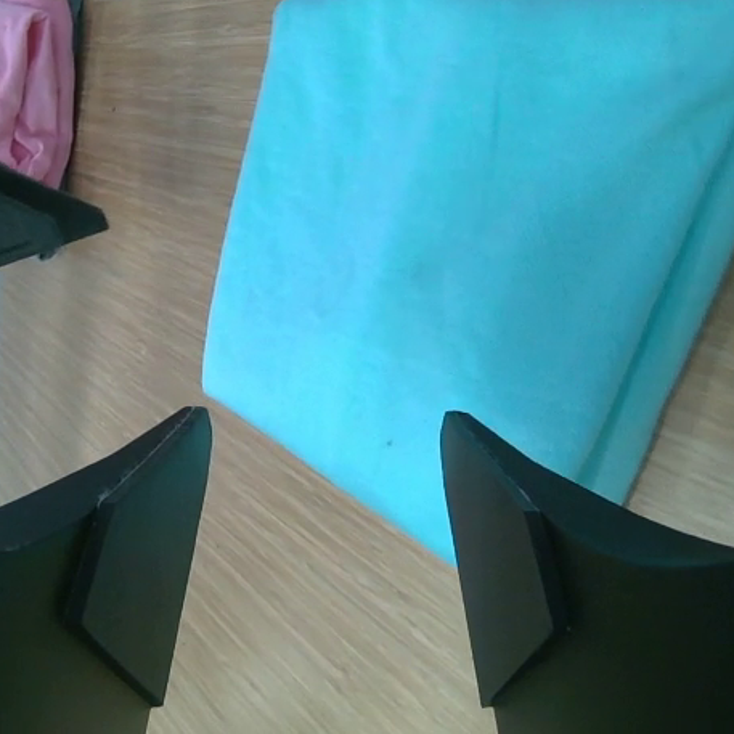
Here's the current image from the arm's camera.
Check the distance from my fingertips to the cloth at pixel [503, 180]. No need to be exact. 112 millimetres.
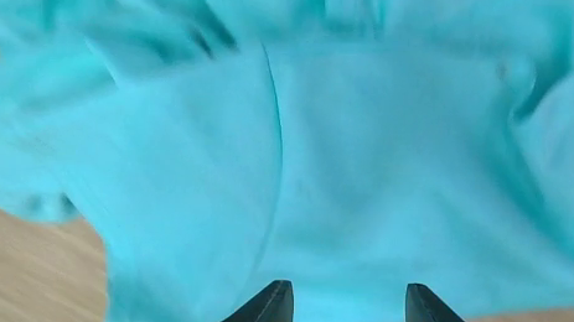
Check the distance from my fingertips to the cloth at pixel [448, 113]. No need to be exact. 154 millimetres.
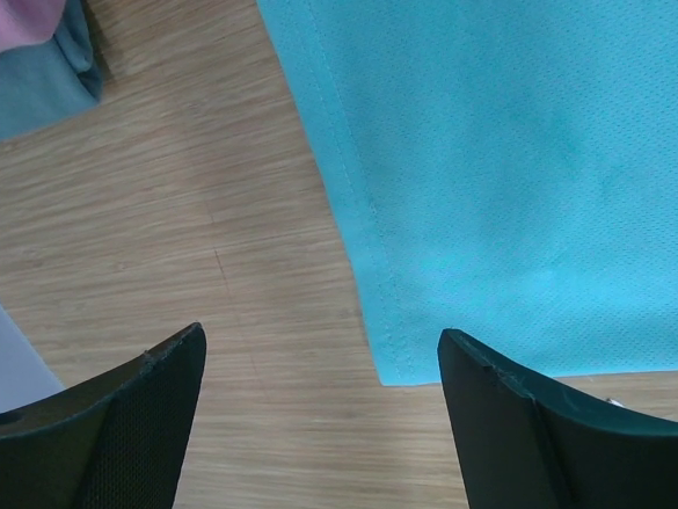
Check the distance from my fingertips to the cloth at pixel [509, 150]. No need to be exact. 90 millimetres.
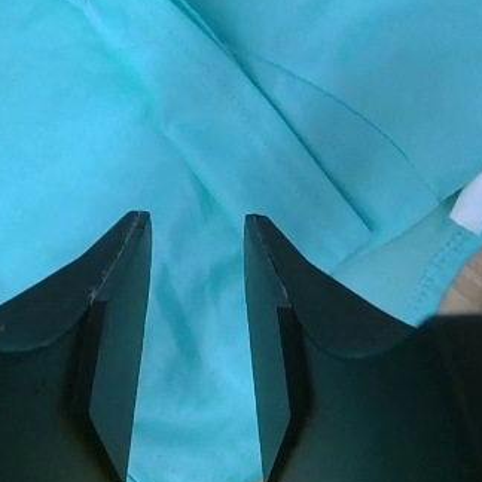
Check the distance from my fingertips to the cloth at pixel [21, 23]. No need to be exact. 191 millimetres.
